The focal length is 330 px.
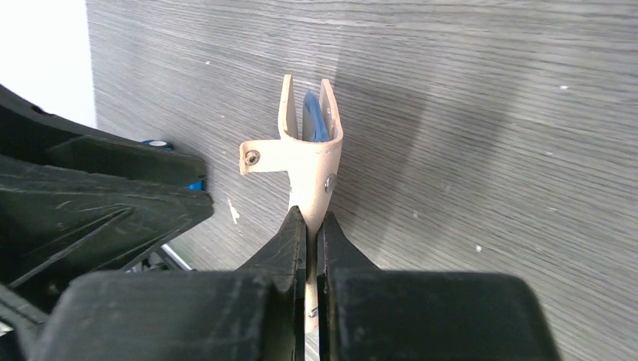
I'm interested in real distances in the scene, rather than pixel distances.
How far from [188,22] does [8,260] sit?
0.22 m

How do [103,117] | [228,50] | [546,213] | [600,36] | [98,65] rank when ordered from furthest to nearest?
[103,117] → [98,65] → [228,50] → [546,213] → [600,36]

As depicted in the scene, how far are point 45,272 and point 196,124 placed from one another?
18.1cm

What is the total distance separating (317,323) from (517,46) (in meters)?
0.14

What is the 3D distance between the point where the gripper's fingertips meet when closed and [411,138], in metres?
0.07

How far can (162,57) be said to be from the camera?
0.31 meters

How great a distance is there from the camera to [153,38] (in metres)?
0.31

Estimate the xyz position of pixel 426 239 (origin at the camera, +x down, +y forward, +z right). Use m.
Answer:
(0.031, 0.174, 0.057)

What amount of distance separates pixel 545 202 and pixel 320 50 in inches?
5.51

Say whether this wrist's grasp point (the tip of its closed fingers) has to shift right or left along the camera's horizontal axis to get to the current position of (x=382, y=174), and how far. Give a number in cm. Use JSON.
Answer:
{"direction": "right", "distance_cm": 3.8}

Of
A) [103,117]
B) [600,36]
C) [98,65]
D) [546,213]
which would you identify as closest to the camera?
[600,36]

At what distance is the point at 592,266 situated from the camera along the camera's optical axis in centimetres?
13.0

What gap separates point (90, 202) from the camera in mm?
133

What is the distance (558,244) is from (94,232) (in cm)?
19.8

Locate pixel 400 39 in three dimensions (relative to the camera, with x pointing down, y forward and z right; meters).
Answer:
(-0.071, 0.161, 0.040)

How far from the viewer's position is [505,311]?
32 mm

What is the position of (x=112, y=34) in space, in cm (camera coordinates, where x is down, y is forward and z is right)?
(-16.8, 36.8, -23.8)

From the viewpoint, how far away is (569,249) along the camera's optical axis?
0.13m

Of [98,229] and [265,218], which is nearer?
[98,229]

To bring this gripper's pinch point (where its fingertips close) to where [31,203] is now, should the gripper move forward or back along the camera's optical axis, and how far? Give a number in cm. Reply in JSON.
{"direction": "back", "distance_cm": 2.5}

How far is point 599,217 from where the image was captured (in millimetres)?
126

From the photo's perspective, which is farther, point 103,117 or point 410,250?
point 103,117

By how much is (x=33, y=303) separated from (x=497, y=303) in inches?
6.61

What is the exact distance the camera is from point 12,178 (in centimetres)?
11.6

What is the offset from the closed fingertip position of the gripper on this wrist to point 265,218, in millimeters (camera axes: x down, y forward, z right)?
(12, 108, -40)

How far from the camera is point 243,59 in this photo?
23.7 centimetres

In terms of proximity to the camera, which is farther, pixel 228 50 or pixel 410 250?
pixel 228 50
